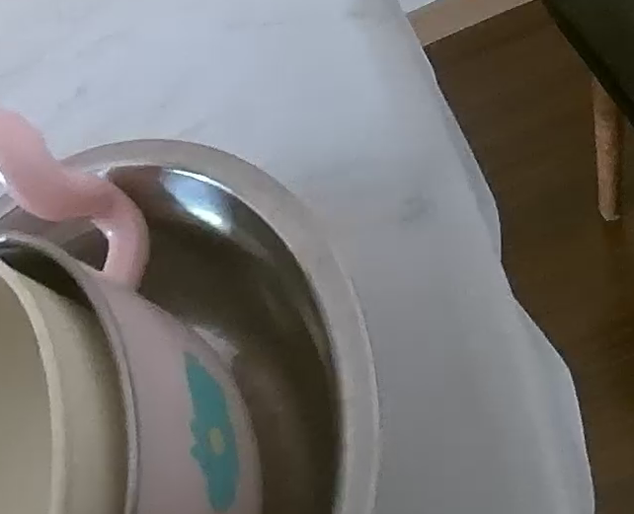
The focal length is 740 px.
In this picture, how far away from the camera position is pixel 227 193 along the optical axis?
0.16 m

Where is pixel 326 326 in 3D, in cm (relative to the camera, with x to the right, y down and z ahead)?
(0.2, 1.3, 13.7)

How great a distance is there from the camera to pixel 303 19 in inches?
11.36

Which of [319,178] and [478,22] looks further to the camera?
[478,22]

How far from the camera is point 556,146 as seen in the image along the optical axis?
3.502 ft

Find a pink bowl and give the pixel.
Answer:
(190,392)

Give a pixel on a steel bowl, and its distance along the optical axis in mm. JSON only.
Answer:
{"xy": [307, 301], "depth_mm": 145}

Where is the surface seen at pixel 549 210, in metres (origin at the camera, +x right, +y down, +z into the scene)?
(0.332, -0.076, 1.025)

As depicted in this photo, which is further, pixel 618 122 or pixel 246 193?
pixel 618 122

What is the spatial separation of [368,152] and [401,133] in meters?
0.01

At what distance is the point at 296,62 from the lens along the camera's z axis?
0.28 meters

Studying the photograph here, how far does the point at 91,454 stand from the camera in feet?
0.36

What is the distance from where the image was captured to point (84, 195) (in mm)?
169

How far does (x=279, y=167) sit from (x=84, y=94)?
0.413 feet

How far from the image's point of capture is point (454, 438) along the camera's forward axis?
7.54 inches

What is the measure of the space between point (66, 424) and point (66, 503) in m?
0.01

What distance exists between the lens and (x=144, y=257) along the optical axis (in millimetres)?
175

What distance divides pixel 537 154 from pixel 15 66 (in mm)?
860

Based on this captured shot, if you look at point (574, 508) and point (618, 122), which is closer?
point (574, 508)
